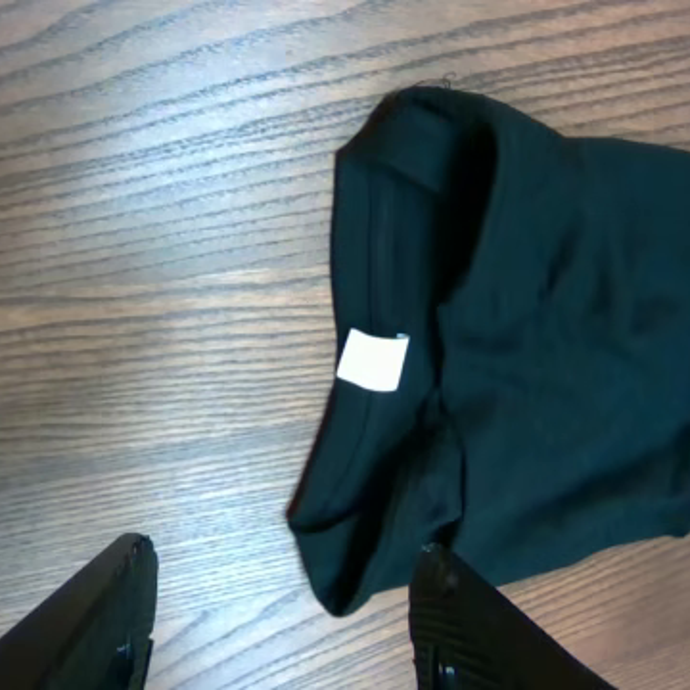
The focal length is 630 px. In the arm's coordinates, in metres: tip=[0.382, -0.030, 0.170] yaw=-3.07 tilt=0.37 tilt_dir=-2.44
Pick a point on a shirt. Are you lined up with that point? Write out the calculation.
Shirt: pixel (593, 345)
Spot straight below the gripper: (158, 326)
Offset right in the picture ≈ 0.223 m
Offset up in the picture ≈ -0.020 m
Picture right, in the arm's axes = (cos(yaw), sin(yaw)) = (cos(-3.07), sin(-3.07)) = (-0.997, -0.072)
Picture up, in the arm's axes = (-sin(yaw), cos(yaw)) = (0.072, -0.997)
Move = offset right × picture right + offset up × picture up = 0.223 × (-0.997, -0.072) + (-0.020) × (0.072, -0.997) = (-0.224, 0.004) m
New position = tip + move = (0.382, -0.030) + (-0.224, 0.004) = (0.158, -0.026) m
Length of the move = √((-0.224)² + 0.004²) = 0.224 m
Lined up (within 0.02 m)? 0.224 ≥ 0.02, so no
